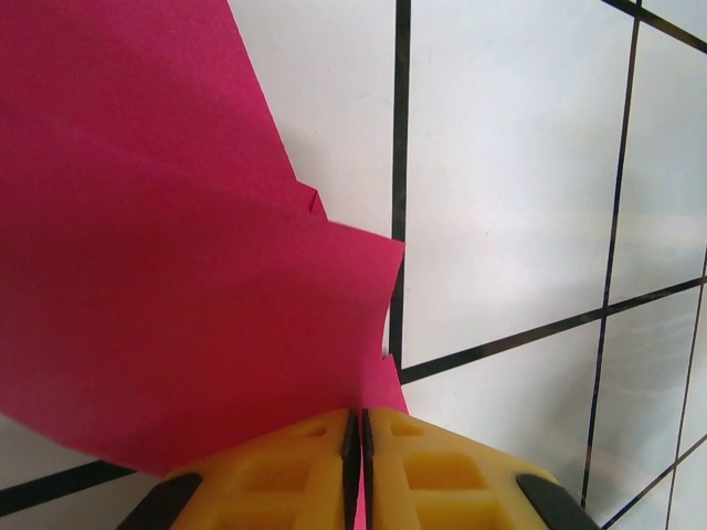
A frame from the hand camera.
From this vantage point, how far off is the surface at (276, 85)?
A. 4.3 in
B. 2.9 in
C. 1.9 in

B. 2.9 in

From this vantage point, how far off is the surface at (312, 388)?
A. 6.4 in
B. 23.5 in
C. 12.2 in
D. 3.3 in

D. 3.3 in

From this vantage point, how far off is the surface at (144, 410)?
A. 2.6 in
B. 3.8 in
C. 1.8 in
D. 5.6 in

A. 2.6 in

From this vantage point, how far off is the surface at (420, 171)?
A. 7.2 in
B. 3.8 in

B. 3.8 in

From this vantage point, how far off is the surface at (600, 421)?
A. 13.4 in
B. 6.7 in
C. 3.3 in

B. 6.7 in

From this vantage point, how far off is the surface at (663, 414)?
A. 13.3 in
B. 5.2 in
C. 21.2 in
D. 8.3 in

D. 8.3 in

